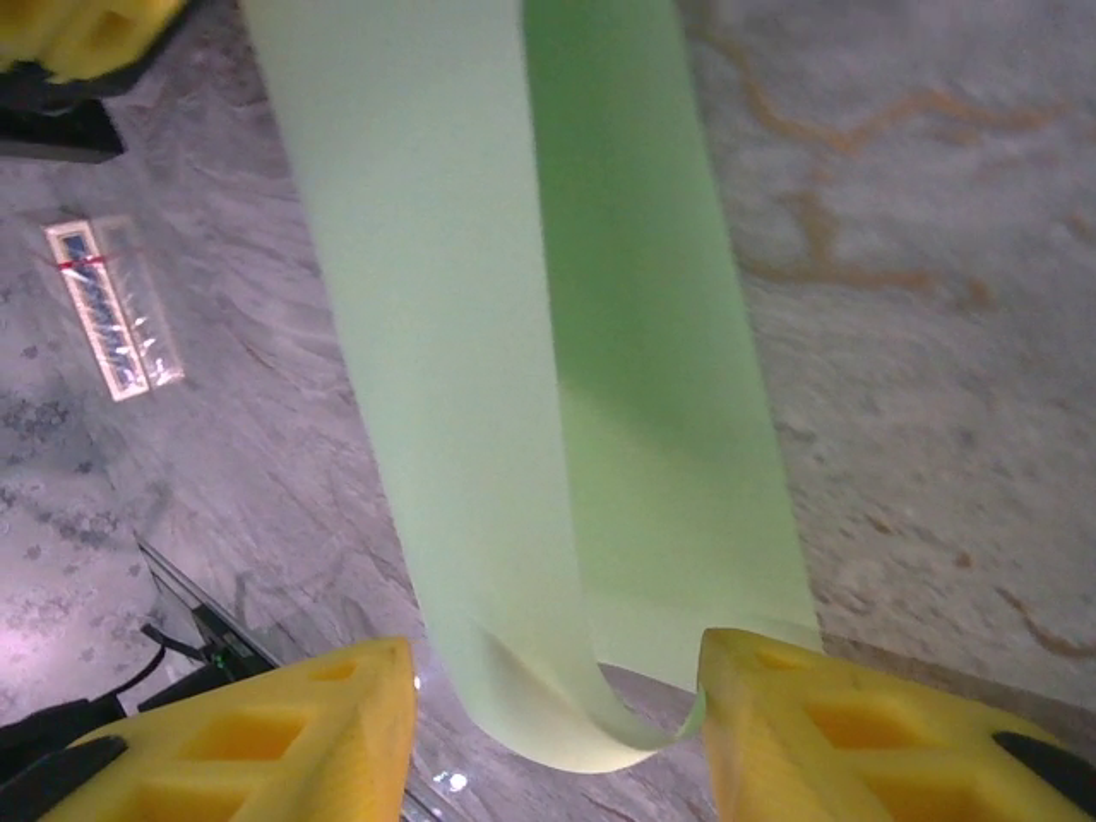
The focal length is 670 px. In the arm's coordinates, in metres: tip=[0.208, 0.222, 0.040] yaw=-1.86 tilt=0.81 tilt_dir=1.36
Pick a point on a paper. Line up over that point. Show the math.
Paper: pixel (497, 154)
Spot straight below the gripper: (663, 580)
Offset right in the image ≈ -0.032 m
Offset up in the image ≈ 0.062 m
Image right, in the arm's axes = (cos(yaw), sin(yaw)) = (cos(-1.86), sin(-1.86)) = (-0.285, -0.958)
Image up, in the arm's axes = (-sin(yaw), cos(yaw)) = (0.958, -0.285)
Move = offset right · image right + offset up · image up = -0.032 · (-0.285, -0.958) + 0.062 · (0.958, -0.285) = (0.069, 0.013) m
New position = tip + move = (0.208, 0.222) + (0.069, 0.013) = (0.277, 0.235) m
Distance to move = √(0.069² + 0.013²) = 0.070 m
Lined up before the move (within 0.02 m)? 0.070 ≥ 0.02, so no
